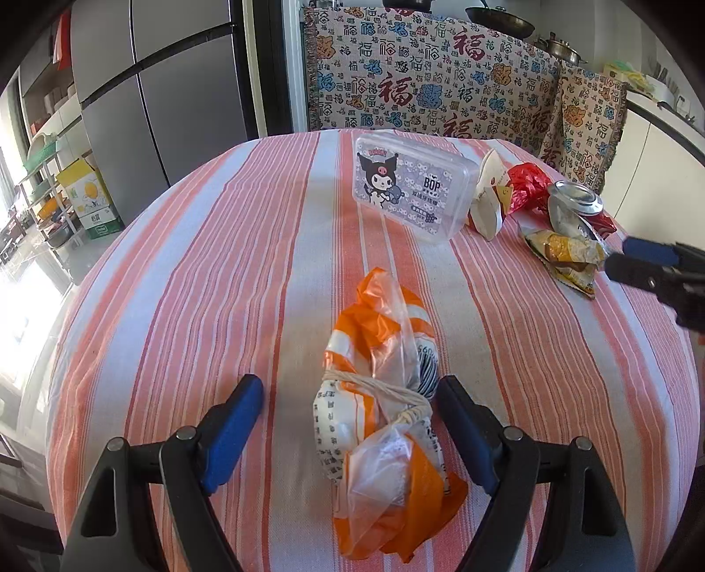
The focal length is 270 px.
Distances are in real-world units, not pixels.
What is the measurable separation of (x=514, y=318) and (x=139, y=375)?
0.722ft

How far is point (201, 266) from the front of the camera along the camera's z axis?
16.5cm

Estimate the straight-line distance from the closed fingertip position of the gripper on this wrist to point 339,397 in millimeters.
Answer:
46

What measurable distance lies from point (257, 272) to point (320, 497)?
129 mm

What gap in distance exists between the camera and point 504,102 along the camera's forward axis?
25.87 inches

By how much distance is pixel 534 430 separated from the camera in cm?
9.7

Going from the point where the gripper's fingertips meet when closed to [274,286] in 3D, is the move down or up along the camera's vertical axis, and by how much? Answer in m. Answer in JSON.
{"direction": "up", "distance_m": 0.044}

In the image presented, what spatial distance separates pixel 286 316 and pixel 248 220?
101 mm

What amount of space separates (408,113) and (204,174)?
0.801 m

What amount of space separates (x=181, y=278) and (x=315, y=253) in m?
0.095

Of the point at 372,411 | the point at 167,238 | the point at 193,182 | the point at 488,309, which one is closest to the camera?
the point at 372,411

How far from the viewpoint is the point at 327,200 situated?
209 millimetres

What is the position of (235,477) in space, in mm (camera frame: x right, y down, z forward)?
(-48, 75, 90)

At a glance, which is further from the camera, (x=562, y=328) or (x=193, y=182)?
(x=193, y=182)

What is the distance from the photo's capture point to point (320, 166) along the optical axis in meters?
0.254

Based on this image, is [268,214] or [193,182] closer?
[268,214]

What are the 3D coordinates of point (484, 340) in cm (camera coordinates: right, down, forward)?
(7.2, 2.0, 12.9)

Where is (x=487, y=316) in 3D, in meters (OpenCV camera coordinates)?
(0.078, 0.008, 0.139)

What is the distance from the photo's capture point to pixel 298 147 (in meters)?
0.293

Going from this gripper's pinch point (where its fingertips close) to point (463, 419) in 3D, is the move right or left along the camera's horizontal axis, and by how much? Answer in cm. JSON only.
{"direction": "right", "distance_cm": 4.0}

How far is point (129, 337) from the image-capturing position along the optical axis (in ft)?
0.425

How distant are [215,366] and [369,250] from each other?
0.115 metres

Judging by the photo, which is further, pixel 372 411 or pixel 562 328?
pixel 562 328

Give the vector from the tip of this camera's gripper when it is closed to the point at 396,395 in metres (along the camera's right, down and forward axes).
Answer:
(0.016, -0.004, -0.046)

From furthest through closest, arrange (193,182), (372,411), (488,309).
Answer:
(193,182) → (488,309) → (372,411)

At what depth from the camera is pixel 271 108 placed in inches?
27.10

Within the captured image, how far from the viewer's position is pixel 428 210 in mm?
165
